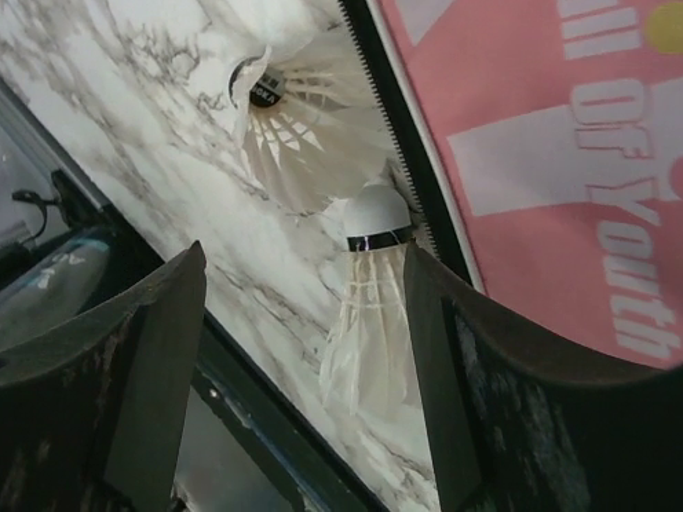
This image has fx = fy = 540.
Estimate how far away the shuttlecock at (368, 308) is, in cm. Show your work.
Real size ≈ 8.5 cm
Edges: (368, 186), (368, 412)
Size in pixels = 412 − 186 = 226 px
Distance = focal length × real size ÷ size in pixels = 540 × 8.5 ÷ 226 = 20.3 cm
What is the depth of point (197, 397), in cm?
55.4
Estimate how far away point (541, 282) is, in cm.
16.4
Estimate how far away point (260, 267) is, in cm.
33.7
